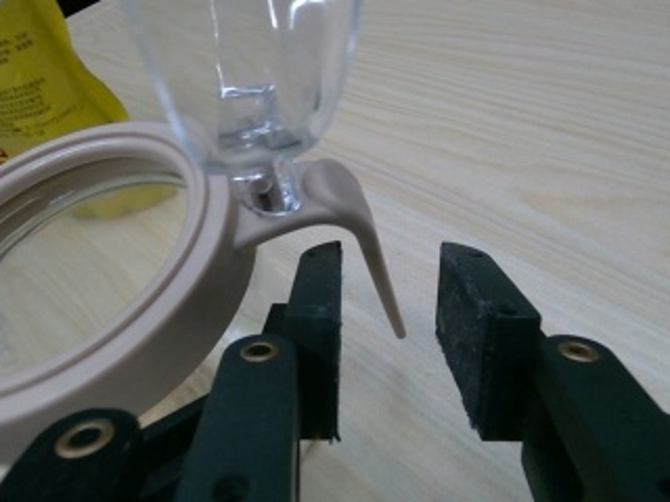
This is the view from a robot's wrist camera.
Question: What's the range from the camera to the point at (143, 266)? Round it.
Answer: about 22 centimetres

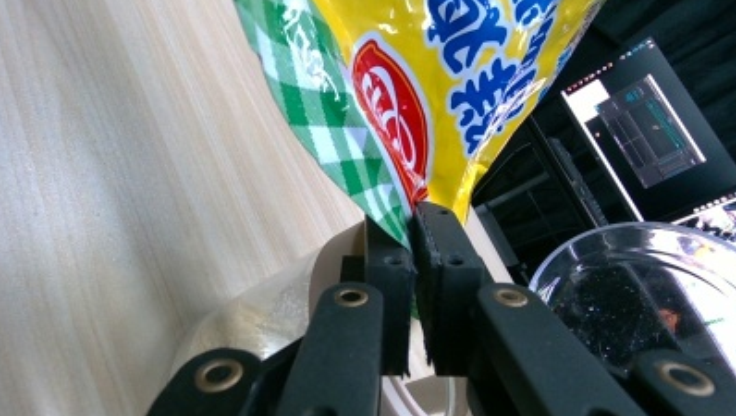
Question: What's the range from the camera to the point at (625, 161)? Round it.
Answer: about 160 centimetres

